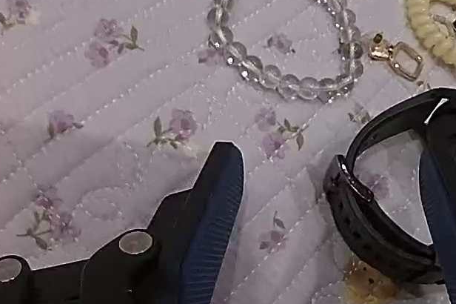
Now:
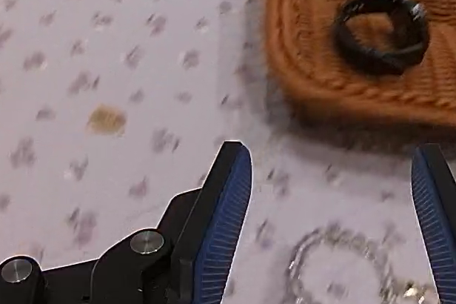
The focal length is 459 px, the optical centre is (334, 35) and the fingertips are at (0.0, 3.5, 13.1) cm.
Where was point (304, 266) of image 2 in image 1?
[233, 10]
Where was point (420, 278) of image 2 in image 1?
[390, 37]
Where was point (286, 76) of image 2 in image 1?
out of view
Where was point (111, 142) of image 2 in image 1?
out of view
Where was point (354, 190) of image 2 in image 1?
out of view
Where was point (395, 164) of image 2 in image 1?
out of view
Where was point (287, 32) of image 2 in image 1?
out of view
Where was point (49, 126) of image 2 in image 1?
out of view
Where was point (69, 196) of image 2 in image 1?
out of view
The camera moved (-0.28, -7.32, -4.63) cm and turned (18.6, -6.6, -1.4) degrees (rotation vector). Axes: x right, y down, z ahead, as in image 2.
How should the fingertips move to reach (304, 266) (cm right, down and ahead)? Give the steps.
Match in image 1: (233, 10)
Lens distortion: too large to triangulate
Estimated depth ≈ 21.3 cm
Right of the camera ≈ -1.6 cm
Down from the camera ≈ 11.8 cm
Offset = (right, down, depth) - fingertips = (-1.6, 11.8, 21.3) - (0.0, 3.5, 13.1) = (-1.6, 8.3, 8.2) cm
Would closing now pinch that exact spot? no
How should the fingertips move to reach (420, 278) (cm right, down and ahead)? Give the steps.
Match in image 1: (390, 37)
Lens distortion: too large to triangulate
Estimated depth ≈ 22.8 cm
Right of the camera ≈ 4.8 cm
Down from the camera ≈ 13.6 cm
Offset = (right, down, depth) - fingertips = (4.8, 13.6, 22.8) - (0.0, 3.5, 13.1) = (4.8, 10.1, 9.7) cm
Would closing now pinch that exact spot? no
